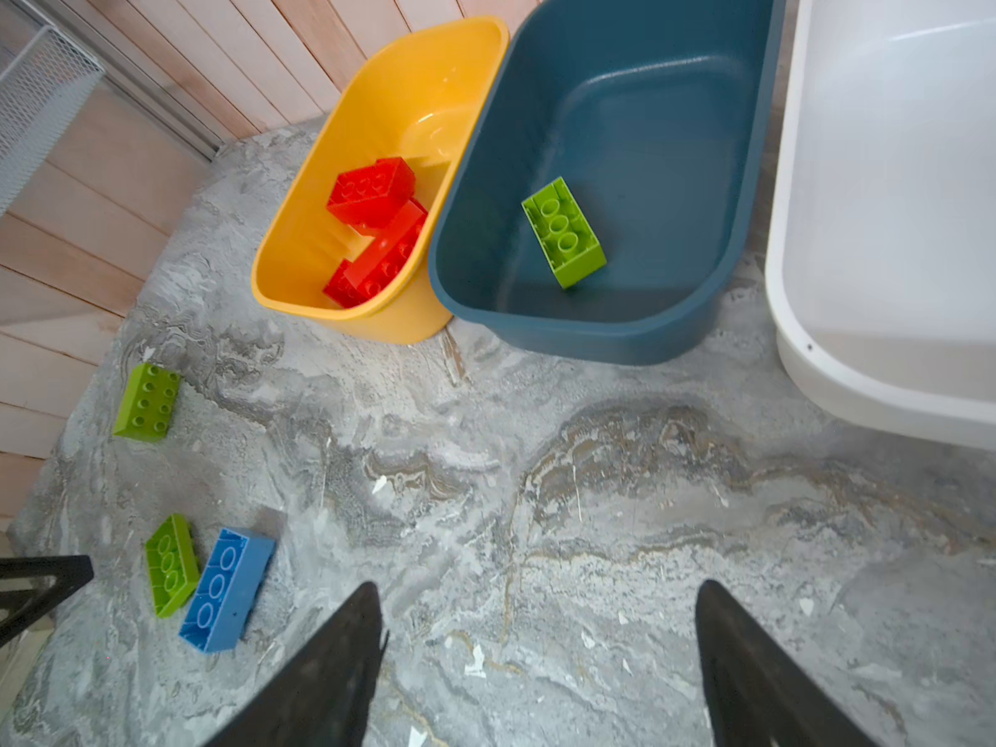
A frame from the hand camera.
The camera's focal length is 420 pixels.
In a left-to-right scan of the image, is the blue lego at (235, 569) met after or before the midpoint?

before

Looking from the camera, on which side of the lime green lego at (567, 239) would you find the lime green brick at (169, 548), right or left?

left

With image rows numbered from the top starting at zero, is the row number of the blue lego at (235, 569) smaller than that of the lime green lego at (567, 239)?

no

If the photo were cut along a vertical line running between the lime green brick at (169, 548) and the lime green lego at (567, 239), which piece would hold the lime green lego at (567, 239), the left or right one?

right

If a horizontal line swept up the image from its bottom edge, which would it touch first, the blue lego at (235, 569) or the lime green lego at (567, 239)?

the blue lego

